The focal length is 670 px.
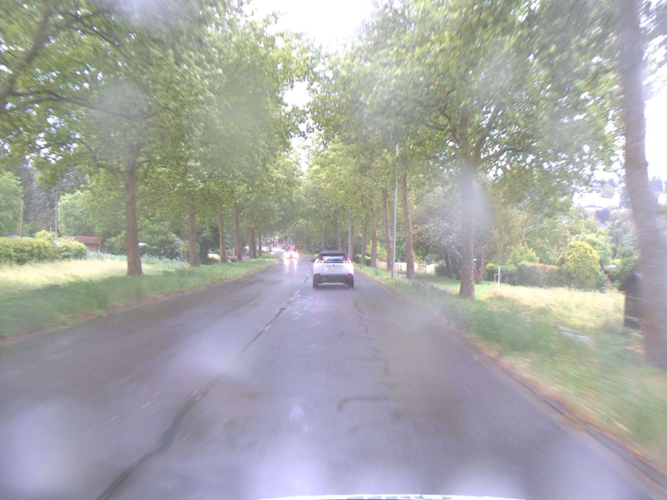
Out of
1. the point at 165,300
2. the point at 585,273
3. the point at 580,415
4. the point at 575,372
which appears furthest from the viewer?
the point at 585,273

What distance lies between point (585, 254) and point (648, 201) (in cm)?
4958

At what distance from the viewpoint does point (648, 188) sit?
932cm

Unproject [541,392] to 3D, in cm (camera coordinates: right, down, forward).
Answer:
(235, 154, 752)

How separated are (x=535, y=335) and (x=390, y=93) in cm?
1034

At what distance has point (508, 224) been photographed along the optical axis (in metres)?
64.3

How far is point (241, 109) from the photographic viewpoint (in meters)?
28.3

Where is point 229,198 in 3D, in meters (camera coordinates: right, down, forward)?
(-8.11, -3.85, 52.78)

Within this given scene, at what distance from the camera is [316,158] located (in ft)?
167

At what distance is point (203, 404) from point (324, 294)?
20.8m

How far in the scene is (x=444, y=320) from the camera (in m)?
15.3

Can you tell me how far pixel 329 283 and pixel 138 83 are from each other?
463 inches

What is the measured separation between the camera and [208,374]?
8.50 m

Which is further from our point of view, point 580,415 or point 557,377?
point 557,377

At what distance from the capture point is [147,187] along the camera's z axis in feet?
117

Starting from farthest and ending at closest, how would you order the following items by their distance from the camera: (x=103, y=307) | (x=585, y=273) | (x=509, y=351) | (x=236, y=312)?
(x=585, y=273), (x=236, y=312), (x=103, y=307), (x=509, y=351)

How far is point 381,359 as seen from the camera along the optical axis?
10.1 meters

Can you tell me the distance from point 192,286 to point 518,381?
18808 mm

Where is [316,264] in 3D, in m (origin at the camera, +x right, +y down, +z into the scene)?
(-0.71, 0.60, 28.38)

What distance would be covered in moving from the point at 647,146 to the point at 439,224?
5320 centimetres

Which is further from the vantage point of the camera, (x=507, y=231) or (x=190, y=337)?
(x=507, y=231)

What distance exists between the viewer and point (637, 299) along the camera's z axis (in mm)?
24209
